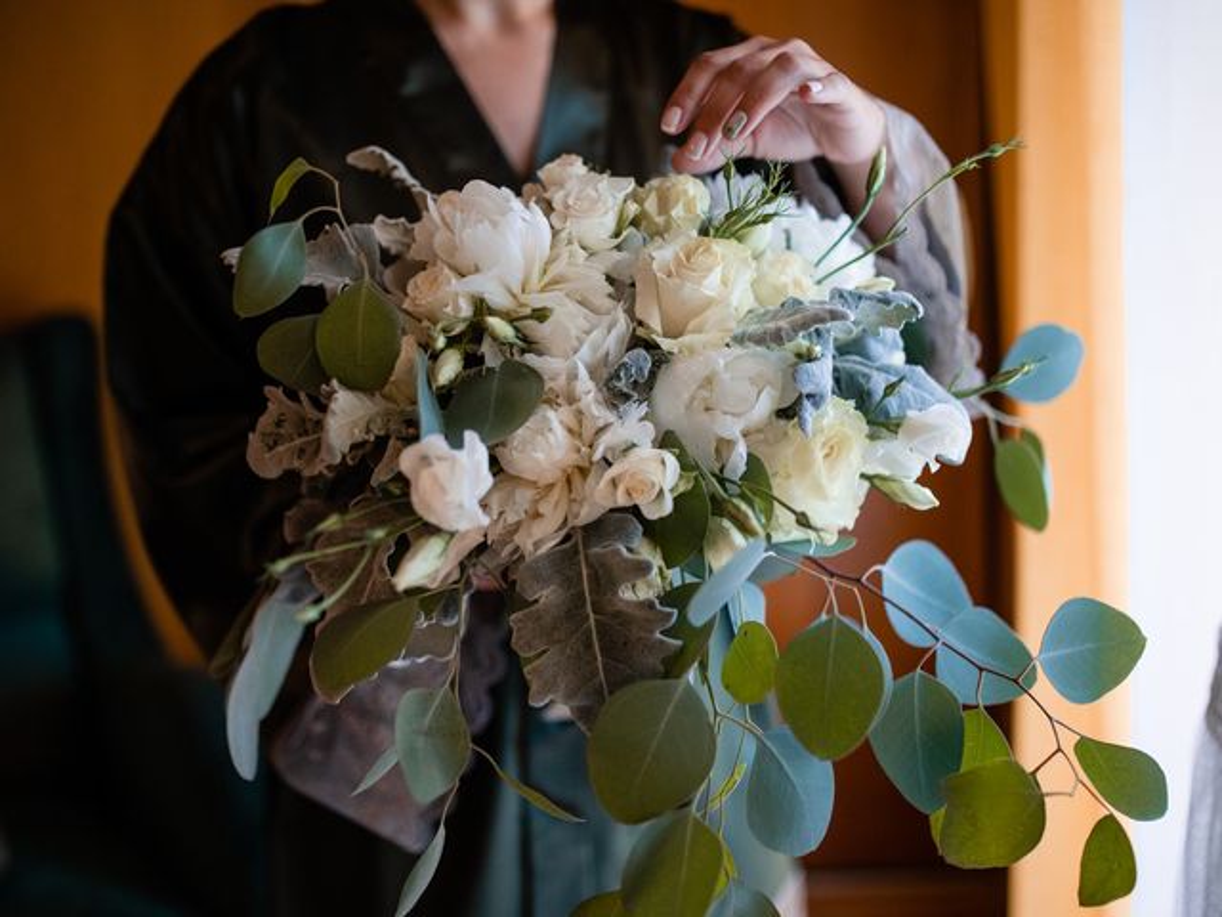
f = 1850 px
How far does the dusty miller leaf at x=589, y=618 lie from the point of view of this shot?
About 99.3 centimetres

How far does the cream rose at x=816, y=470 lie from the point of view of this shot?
About 101.2 centimetres

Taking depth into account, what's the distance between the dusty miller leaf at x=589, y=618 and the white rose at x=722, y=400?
About 13.9 centimetres

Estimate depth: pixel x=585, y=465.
About 100.2 centimetres

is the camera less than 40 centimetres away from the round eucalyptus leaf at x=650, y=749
Nope

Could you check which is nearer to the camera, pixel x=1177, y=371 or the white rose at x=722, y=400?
The white rose at x=722, y=400

